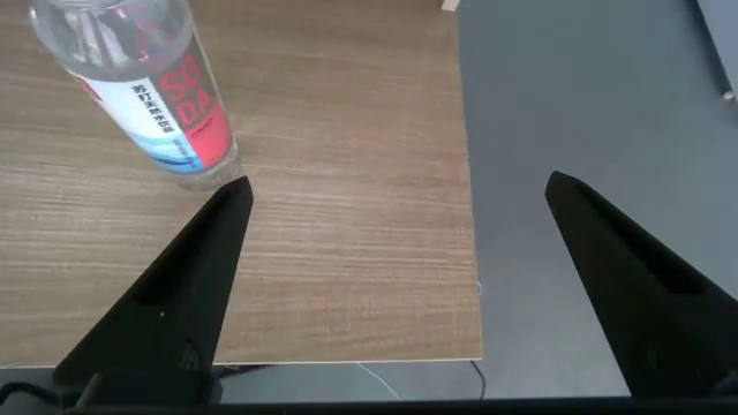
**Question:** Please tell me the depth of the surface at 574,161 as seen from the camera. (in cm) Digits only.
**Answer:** 126.2

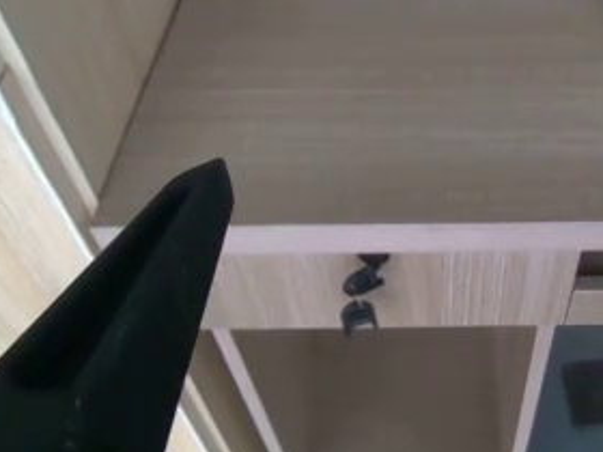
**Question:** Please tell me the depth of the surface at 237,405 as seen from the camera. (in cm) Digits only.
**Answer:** 77.5

